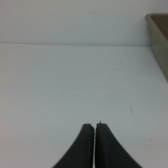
Figure out whether the point at (x=156, y=26) or the point at (x=27, y=149) is nearer the camera. Tell me briefly. It looks like the point at (x=27, y=149) is nearer.
Which is the closer of the two, the point at (x=25, y=68) or the point at (x=47, y=42)? Tell me briefly. Should be the point at (x=25, y=68).
Could you tell me how far apart the point at (x=156, y=26) and the point at (x=47, y=42) really are? Tell me briefly. My estimate is 0.287 m.
In this picture, how far from the camera is the point at (x=20, y=160)? Tell me briefly. 0.275 m from the camera.
Camera distance of the point at (x=145, y=57)? Tell me briefly. About 0.526 m.
Depth reading at the point at (x=111, y=51)? Tell me briefly. I'd say 0.552 m.
What is the true 3D distance from the point at (x=20, y=160) to the point at (x=27, y=149)? Tell me briefly. About 0.018 m, straight-line.
distance from the point at (x=111, y=51) to the point at (x=145, y=57)? Tell me briefly. About 0.089 m apart.
